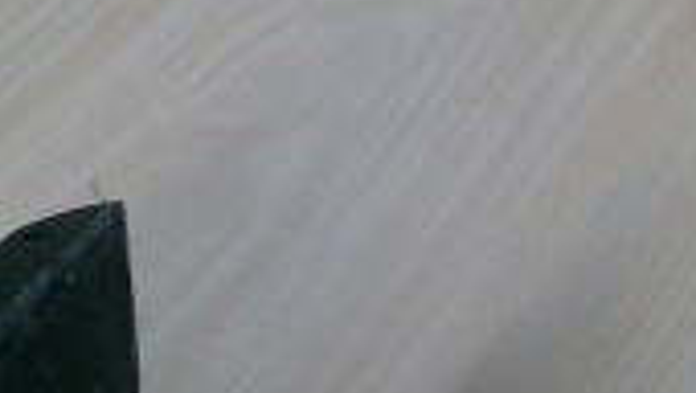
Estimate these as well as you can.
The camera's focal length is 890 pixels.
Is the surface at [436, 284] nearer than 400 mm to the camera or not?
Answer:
yes
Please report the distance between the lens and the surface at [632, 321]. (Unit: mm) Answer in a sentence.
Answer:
The depth is 170 mm.
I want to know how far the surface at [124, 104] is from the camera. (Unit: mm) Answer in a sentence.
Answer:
I'd estimate 197 mm.
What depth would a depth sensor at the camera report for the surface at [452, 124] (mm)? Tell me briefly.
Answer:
About 191 mm.
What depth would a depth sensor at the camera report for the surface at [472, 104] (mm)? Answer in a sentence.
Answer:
I'd say 193 mm.
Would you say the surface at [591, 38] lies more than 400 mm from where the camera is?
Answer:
no
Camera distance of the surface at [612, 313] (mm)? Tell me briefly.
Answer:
Estimated at 171 mm.
